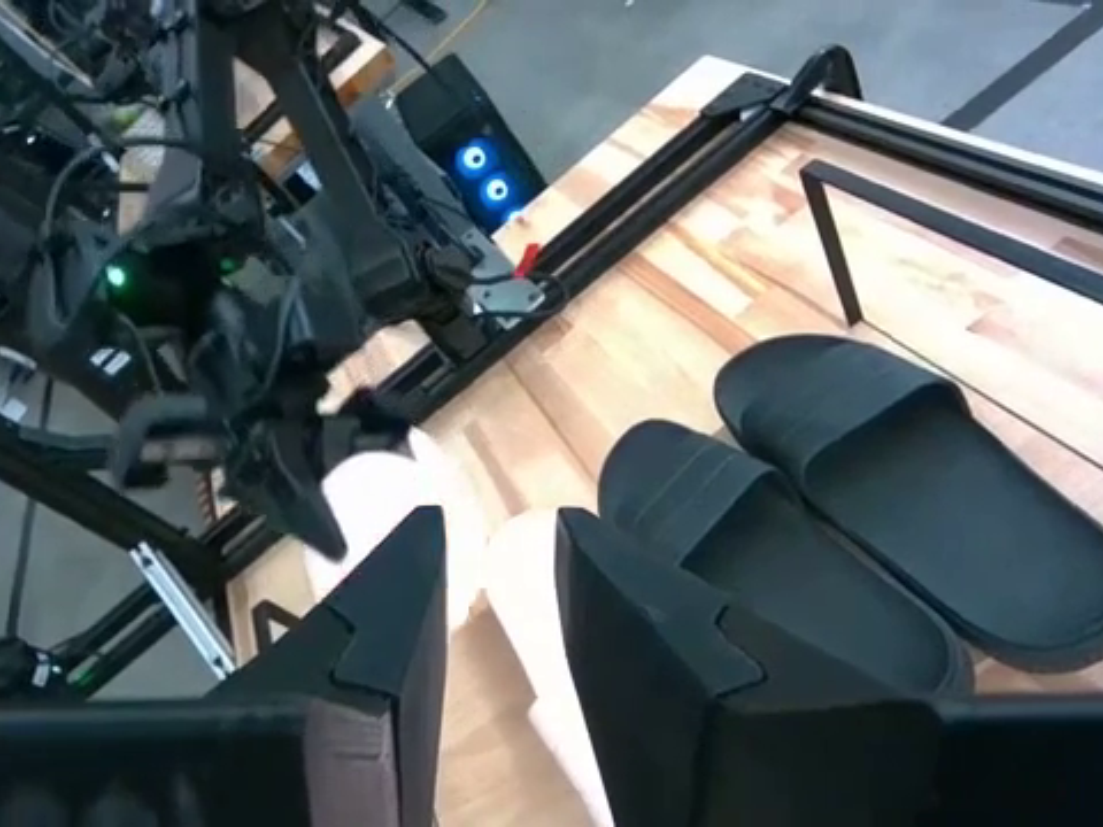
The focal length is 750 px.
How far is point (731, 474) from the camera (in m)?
0.40
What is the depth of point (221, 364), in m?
0.38
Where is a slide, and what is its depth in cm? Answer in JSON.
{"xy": [835, 410], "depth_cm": 39.2}
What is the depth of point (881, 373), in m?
0.39
